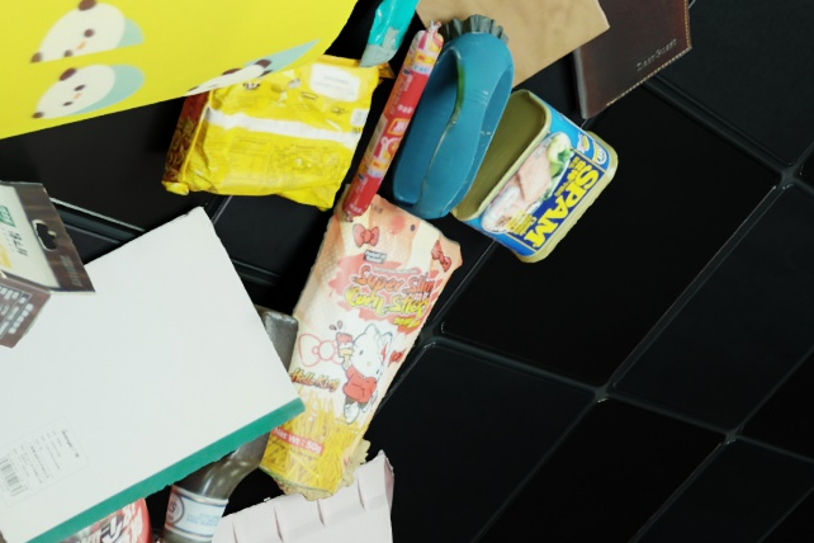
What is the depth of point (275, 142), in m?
0.69
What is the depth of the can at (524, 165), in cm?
82.3
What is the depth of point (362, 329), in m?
0.80
